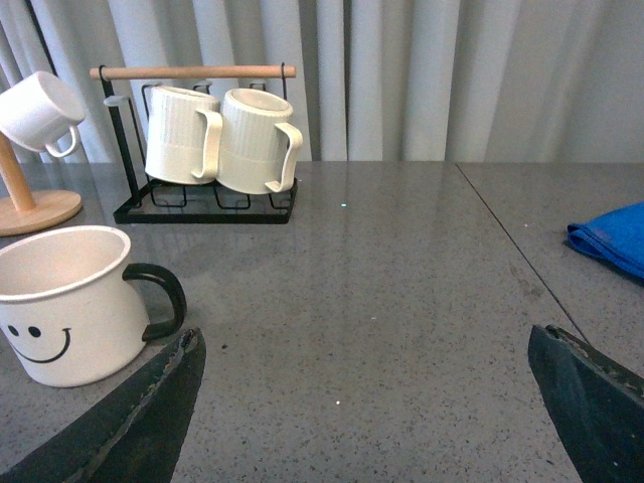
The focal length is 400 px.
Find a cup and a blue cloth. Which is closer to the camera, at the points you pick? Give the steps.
Cup: at (60, 313), depth ≈ 25.0 cm
Blue cloth: at (616, 243), depth ≈ 40.5 cm
Depths: 25.0 < 40.5
Answer: cup
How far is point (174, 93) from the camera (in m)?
0.424
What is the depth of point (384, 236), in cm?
47.0
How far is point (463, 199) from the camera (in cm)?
55.8
